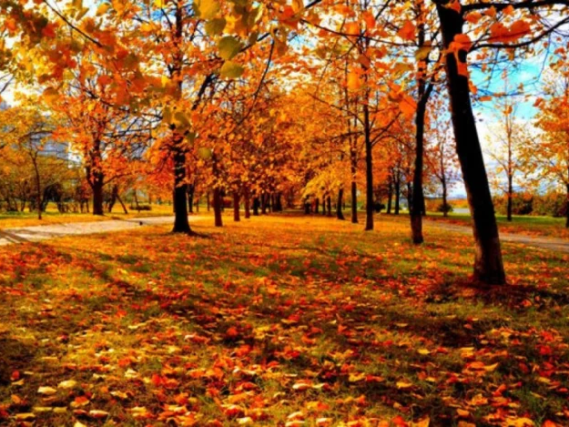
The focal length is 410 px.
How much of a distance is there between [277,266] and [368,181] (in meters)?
11.0

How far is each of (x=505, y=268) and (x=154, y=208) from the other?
69.4m

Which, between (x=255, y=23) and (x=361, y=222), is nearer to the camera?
(x=255, y=23)

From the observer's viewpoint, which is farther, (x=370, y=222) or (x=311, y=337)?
(x=370, y=222)

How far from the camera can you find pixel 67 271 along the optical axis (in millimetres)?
7825

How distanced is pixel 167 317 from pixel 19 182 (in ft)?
147

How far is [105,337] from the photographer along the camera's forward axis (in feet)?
14.7

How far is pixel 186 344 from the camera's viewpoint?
14.5 ft

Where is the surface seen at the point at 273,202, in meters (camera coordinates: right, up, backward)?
(-1.51, 1.46, -54.94)

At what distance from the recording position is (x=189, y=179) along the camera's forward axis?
49.5 feet

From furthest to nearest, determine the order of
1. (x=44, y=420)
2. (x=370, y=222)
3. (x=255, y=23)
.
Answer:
(x=370, y=222) > (x=44, y=420) > (x=255, y=23)

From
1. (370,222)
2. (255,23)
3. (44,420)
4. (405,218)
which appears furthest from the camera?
(405,218)

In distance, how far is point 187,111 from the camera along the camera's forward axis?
3.35 meters

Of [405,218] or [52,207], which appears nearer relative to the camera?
[405,218]

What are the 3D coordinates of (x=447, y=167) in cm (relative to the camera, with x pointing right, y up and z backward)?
(1655, 464, -4288)

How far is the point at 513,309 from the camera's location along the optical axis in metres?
5.93

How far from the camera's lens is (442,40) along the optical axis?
7.19m

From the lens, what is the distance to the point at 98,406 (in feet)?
9.99

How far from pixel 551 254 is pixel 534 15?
731 cm

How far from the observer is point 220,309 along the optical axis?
5865 millimetres

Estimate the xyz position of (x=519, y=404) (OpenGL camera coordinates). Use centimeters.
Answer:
(184, -150, -333)

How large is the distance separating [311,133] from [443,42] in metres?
11.8

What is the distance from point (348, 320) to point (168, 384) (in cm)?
276
